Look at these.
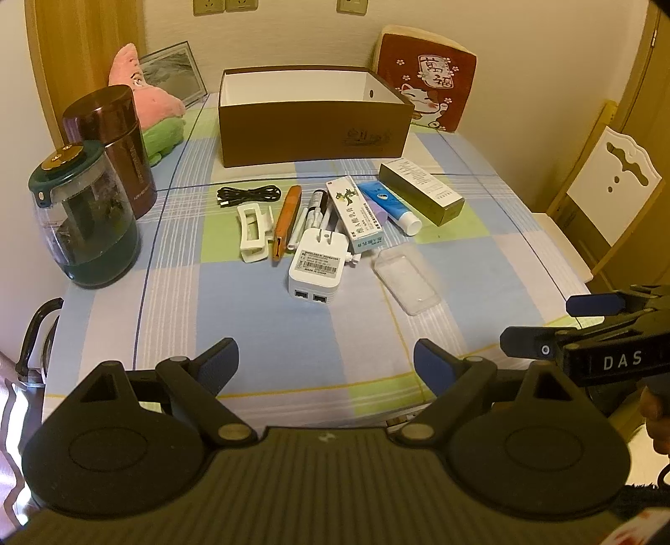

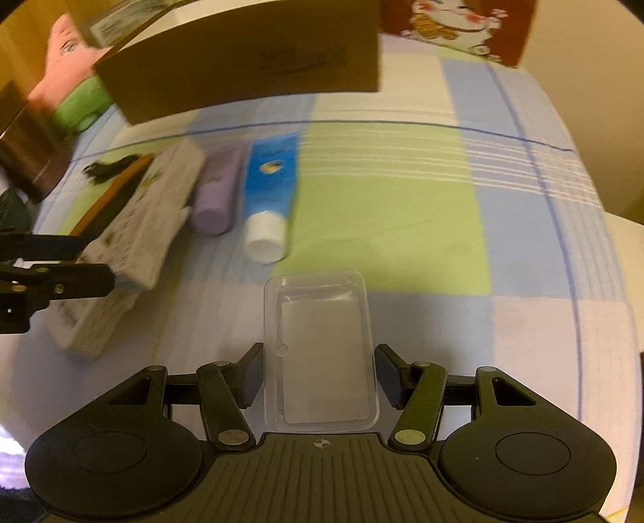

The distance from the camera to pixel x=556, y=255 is 18.0 cm.
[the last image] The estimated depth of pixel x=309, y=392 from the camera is 14.0 cm.
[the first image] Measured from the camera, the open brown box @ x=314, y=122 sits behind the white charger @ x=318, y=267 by 13.9 cm.
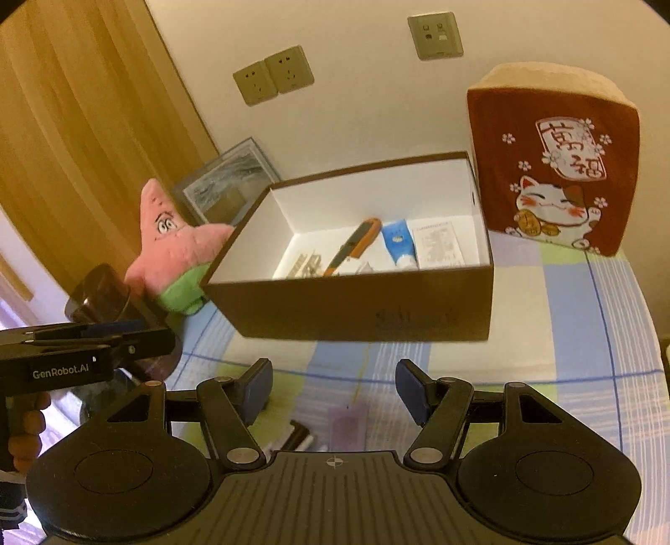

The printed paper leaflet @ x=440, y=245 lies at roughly 39.6 cm from the camera.
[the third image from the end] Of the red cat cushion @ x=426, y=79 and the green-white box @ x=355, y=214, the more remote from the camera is the red cat cushion.
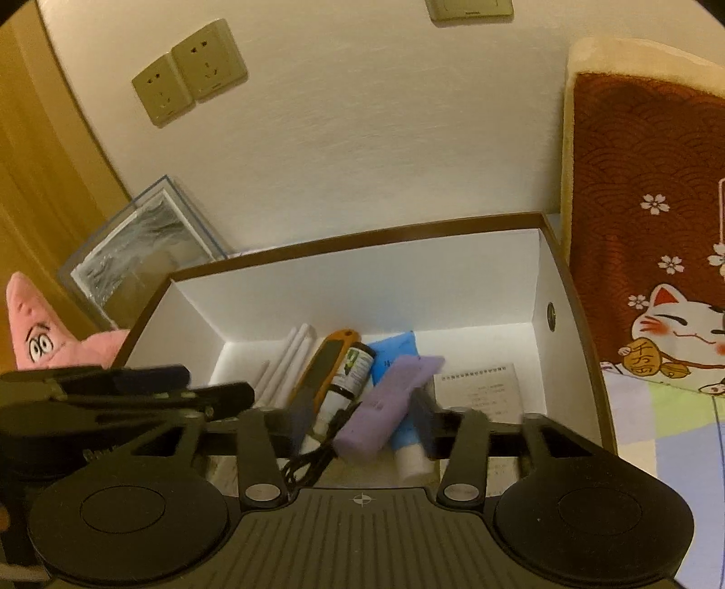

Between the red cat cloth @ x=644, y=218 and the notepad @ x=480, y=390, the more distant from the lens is the notepad.
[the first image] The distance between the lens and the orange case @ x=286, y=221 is 38.5 cm.
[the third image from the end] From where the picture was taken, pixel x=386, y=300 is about 18.5 cm away.
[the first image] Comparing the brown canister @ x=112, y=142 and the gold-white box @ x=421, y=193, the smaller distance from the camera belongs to the brown canister.
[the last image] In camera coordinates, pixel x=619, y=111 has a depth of 10.1 cm.
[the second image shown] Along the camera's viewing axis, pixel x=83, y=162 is 31.6 cm out.
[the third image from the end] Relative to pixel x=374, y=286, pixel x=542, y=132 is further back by 4.6 cm.
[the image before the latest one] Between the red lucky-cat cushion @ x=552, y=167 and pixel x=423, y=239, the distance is 20.8 cm.
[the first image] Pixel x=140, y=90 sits 42.2 cm from the camera.
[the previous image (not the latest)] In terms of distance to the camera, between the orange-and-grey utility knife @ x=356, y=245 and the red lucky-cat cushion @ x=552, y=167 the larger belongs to the orange-and-grey utility knife.
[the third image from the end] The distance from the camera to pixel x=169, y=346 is 18.8 cm.
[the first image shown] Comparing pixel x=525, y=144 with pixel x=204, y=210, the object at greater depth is pixel x=525, y=144.
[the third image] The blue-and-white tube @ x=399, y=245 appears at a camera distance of 45.8 cm.
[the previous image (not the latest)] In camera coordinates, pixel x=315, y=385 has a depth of 36.3 cm.
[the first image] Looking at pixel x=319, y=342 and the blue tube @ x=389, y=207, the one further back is the blue tube @ x=389, y=207.
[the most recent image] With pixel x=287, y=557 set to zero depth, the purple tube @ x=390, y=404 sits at 19.1 cm.
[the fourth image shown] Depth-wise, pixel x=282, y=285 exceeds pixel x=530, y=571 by 25.2 cm.
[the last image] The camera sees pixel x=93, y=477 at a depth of 4.8 cm.
